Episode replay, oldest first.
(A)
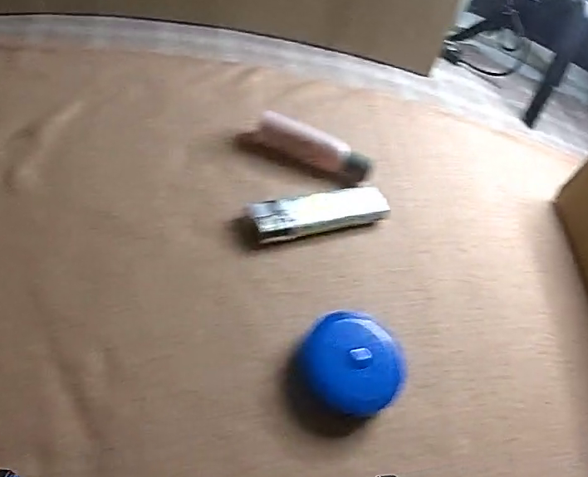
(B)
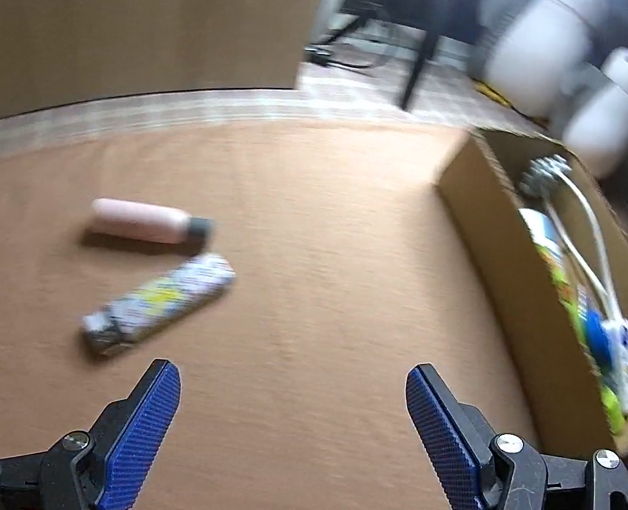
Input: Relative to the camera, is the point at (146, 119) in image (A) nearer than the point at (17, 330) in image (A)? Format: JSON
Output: {"estimate": false}
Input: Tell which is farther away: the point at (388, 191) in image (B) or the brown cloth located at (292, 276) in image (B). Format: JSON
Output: {"estimate": "point at (388, 191) in image (B)"}
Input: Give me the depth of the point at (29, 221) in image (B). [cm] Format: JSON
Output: {"estimate_cm": 18.9}
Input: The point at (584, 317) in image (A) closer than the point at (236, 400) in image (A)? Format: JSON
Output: {"estimate": false}
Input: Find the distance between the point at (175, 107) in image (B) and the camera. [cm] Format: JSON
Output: {"estimate_cm": 27.9}
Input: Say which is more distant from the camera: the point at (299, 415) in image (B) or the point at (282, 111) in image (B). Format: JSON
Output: {"estimate": "point at (282, 111) in image (B)"}
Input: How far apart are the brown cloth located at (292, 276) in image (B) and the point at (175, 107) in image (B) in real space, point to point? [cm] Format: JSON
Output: {"estimate_cm": 17.9}
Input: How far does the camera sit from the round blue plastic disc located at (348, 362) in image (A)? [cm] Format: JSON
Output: {"estimate_cm": 22.1}
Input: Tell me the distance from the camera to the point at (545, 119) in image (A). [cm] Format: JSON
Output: {"estimate_cm": 50.4}
